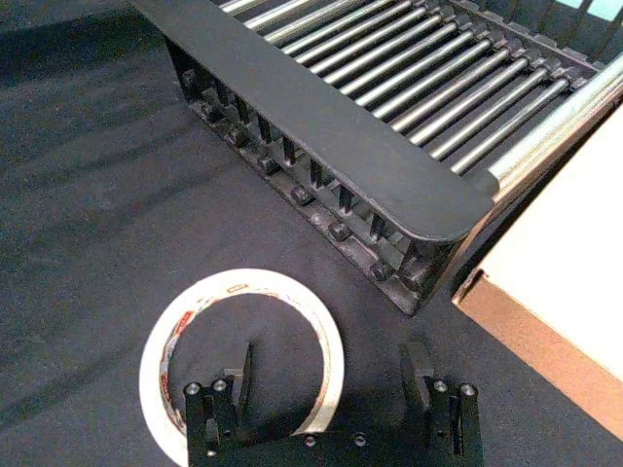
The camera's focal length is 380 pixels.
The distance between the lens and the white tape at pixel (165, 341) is 18.2 cm.
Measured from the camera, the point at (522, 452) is 16.1 cm away.
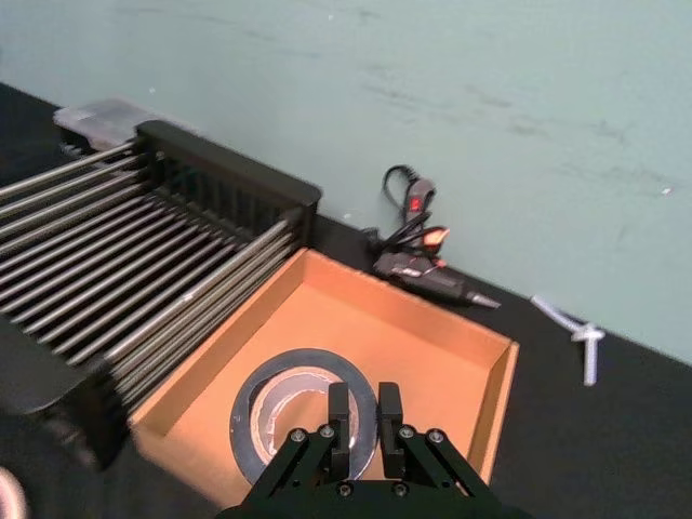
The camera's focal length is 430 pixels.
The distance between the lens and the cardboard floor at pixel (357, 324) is 38.3 cm.
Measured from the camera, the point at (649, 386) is 37.7 cm away.
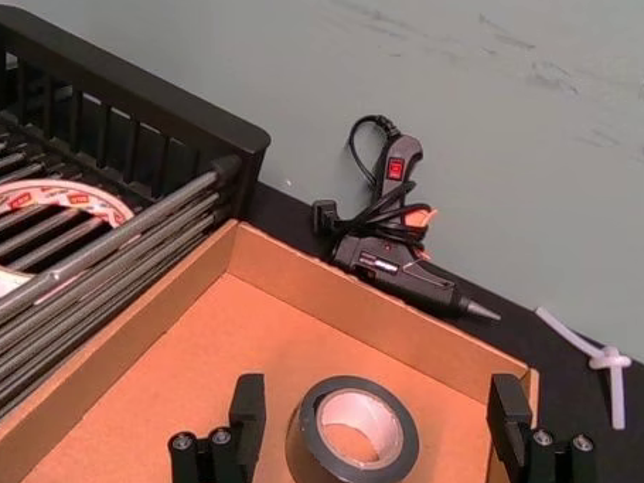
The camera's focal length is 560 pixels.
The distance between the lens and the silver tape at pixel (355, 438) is 29.2 cm.
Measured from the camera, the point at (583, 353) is 40.0 cm away.
